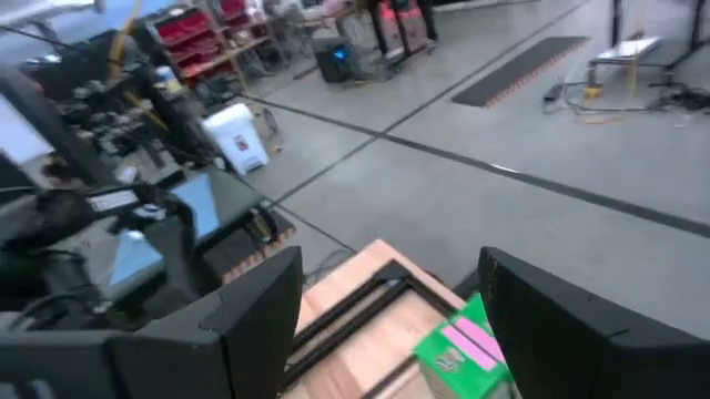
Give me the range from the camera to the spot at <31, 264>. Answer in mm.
Roughly 341 millimetres from the viewpoint.
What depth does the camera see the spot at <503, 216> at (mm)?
About 1983 millimetres from the camera.
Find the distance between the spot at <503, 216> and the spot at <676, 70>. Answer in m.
My estimate is 1.717 metres.
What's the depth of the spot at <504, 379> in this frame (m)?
That's 0.289 metres.
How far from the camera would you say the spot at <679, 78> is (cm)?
The camera is 233.2 centimetres from the spot at <679, 78>.
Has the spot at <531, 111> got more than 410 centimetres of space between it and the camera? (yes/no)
No
